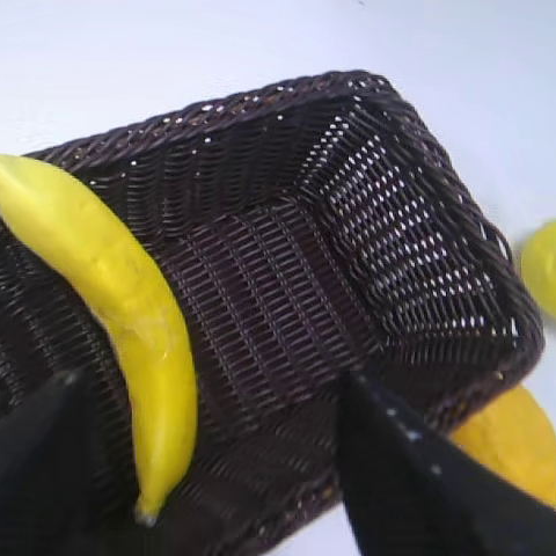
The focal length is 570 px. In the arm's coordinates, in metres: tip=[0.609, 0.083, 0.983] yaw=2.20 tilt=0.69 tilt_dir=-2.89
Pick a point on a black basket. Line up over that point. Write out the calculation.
Black basket: at (433, 248)
Where the gripper would land: (99, 418)
Offset right in the picture ≈ 0.161 m
Offset up in the picture ≈ 0.088 m
Picture right, in the arm's axes = (cos(yaw), sin(yaw)) = (cos(2.20), sin(2.20)) = (-0.589, 0.808)
Picture up, in the arm's axes = (-sin(yaw), cos(yaw)) = (-0.808, -0.589)
Move = offset right × picture right + offset up × picture up = 0.161 × (-0.589, 0.808) + 0.088 × (-0.808, -0.589) = (-0.166, 0.078) m
New position = tip + move = (0.609, 0.083) + (-0.166, 0.078) = (0.443, 0.161) m
Distance to move = √((-0.166)² + 0.078²) = 0.183 m
Lined up to begin with (within 0.02 m)? 0.183 ≥ 0.02, so no
